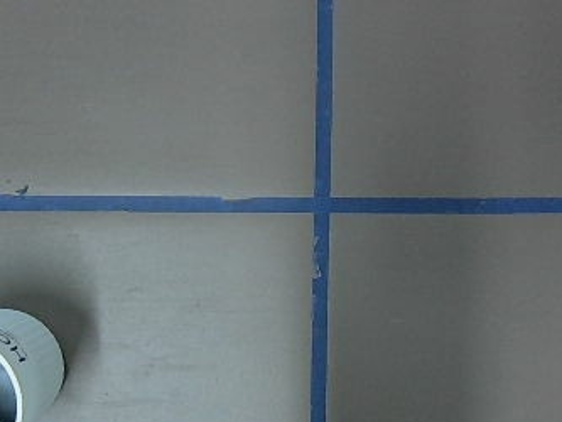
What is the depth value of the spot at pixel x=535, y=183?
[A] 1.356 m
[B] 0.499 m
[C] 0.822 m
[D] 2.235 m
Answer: B
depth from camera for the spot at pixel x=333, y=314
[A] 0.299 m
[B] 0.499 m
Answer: B
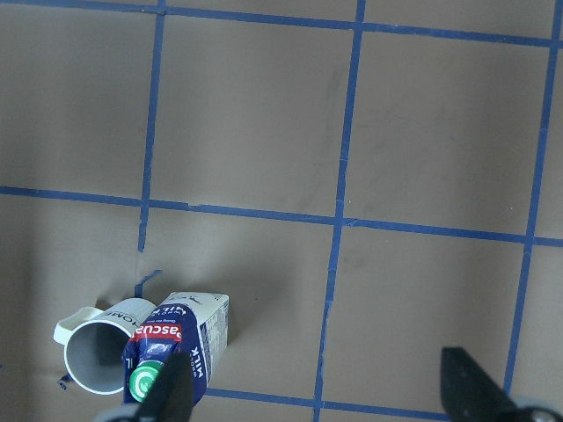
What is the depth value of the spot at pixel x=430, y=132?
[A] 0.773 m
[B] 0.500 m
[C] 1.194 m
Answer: B
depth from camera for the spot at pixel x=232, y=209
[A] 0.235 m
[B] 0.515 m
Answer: B
